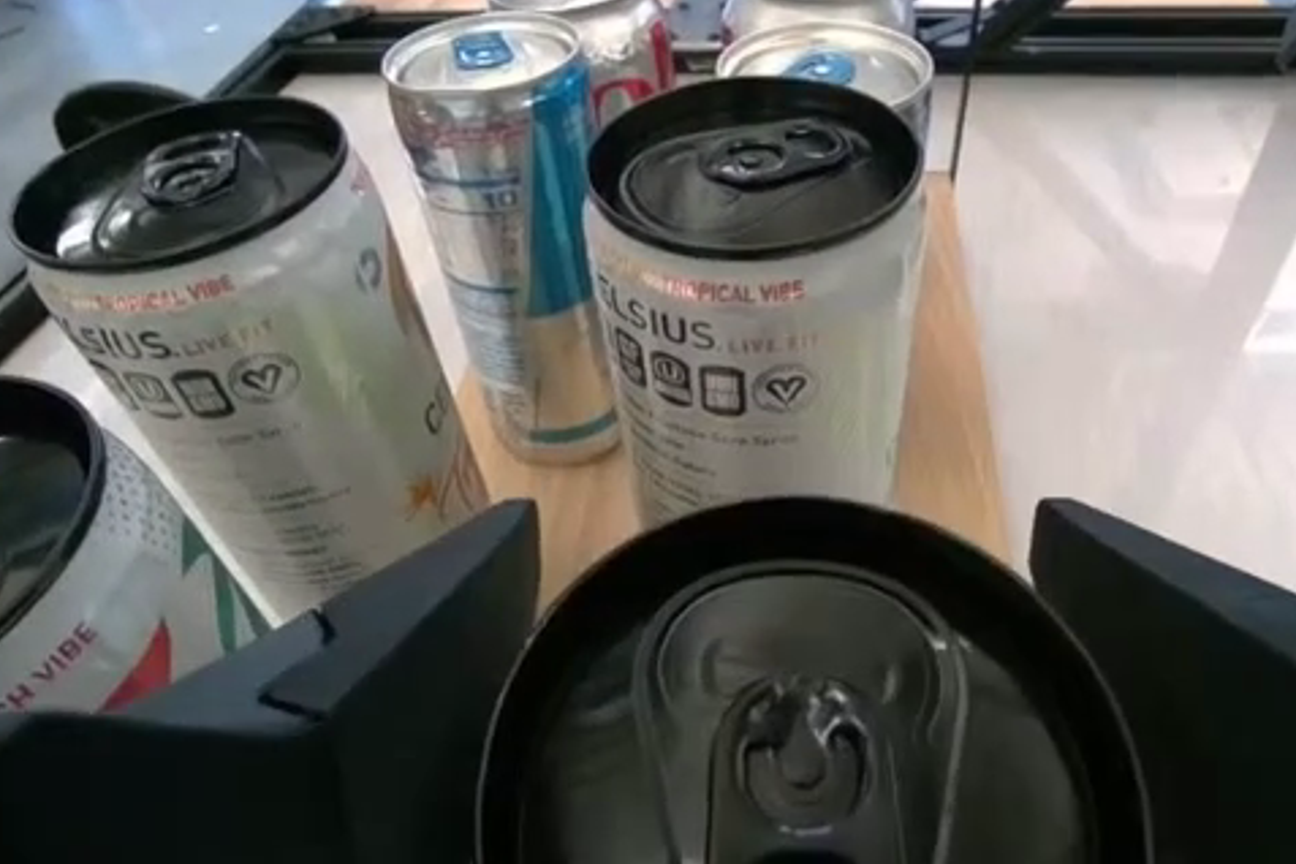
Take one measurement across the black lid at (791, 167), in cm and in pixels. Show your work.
True size: about 5.6 cm
Edges: (590, 167), (919, 167)
Size in the image = 919 - 590 = 329 px
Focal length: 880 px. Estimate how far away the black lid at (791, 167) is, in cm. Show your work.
Distance from the camera = focal length * true size / size in the image = 880 * 5.6 / 329 = 15.0 cm
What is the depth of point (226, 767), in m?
0.049
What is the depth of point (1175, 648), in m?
0.080
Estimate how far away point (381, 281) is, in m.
0.165
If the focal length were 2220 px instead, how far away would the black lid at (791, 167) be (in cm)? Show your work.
Distance from the camera = focal length * true size / size in the image = 2220 * 5.6 / 329 = 37.8 cm
